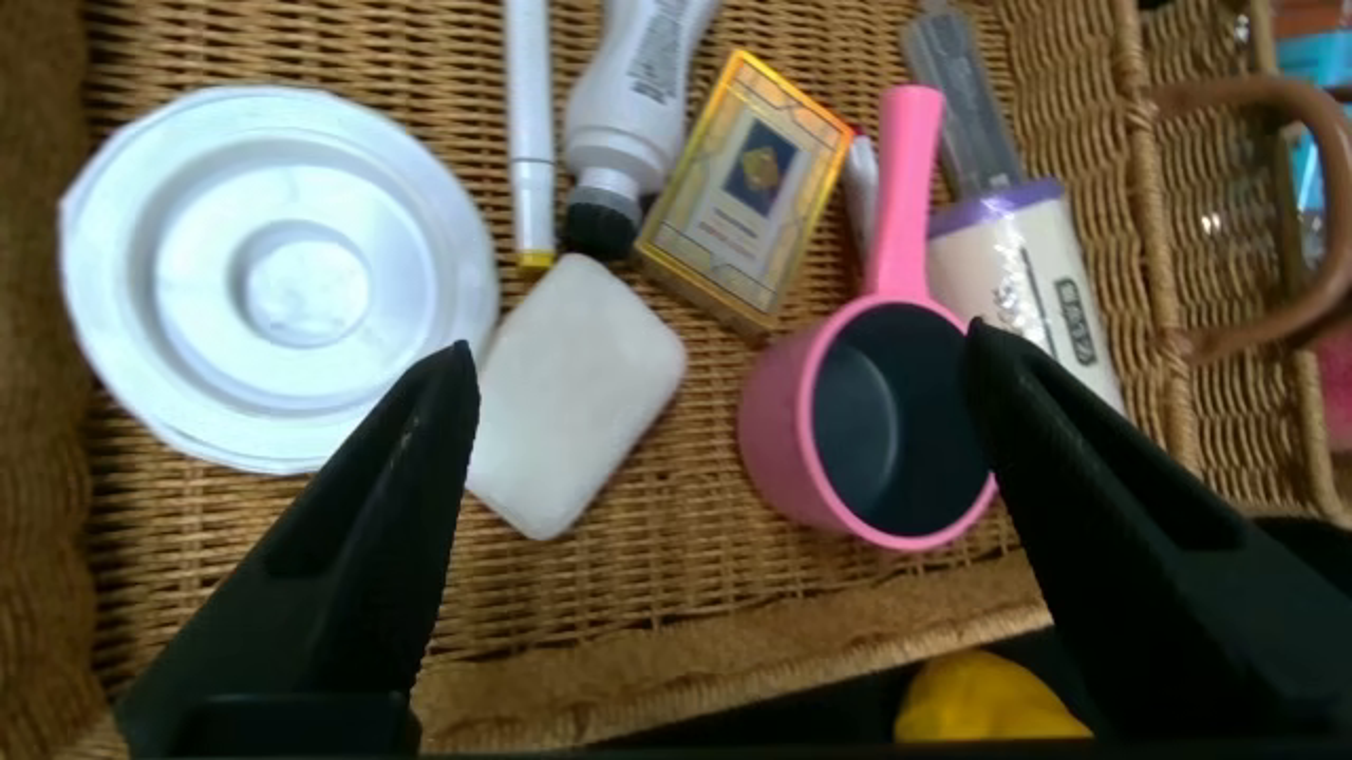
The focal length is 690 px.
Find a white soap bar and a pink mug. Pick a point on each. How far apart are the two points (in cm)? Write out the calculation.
White soap bar: at (584, 370), depth ≈ 22.5 cm
Pink mug: at (856, 435), depth ≈ 28.7 cm
Offset across the image ≈ 11.1 cm
Depth offset = 28.7 − 22.5 = 6.2 cm
Distance = √(offset across the image² + depth offset²) = √(11.1² + 6.2²) = 12.7 cm
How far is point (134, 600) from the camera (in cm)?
19.5
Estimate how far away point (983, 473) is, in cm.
24.6
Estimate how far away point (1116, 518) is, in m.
0.081
